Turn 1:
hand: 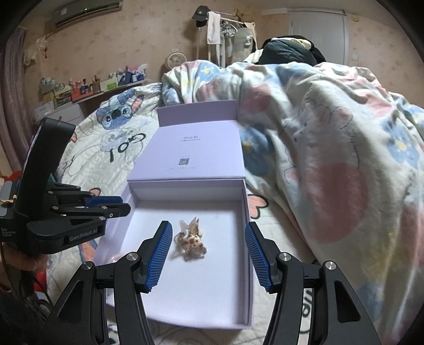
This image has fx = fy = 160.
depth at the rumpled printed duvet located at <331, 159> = 184mm
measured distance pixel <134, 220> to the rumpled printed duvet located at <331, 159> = 354mm
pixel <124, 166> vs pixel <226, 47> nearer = pixel <124, 166>
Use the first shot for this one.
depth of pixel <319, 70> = 233mm
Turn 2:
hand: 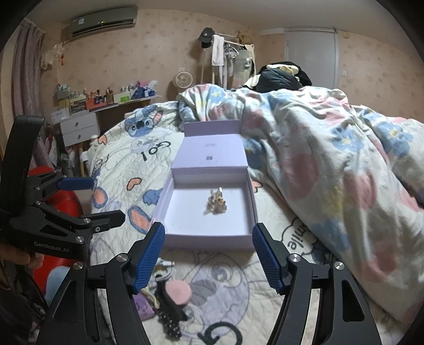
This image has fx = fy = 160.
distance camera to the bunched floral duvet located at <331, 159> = 287mm
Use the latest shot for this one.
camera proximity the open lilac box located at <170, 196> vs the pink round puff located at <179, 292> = the pink round puff
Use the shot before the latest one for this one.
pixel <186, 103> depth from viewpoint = 558mm
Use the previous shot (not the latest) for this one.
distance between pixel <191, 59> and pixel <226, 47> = 462mm
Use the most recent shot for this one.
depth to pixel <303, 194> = 343mm
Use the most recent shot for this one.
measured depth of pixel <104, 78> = 1321mm
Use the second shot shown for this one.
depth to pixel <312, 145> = 329mm
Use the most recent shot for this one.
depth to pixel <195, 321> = 206mm
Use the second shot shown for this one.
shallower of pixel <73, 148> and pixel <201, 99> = pixel <201, 99>
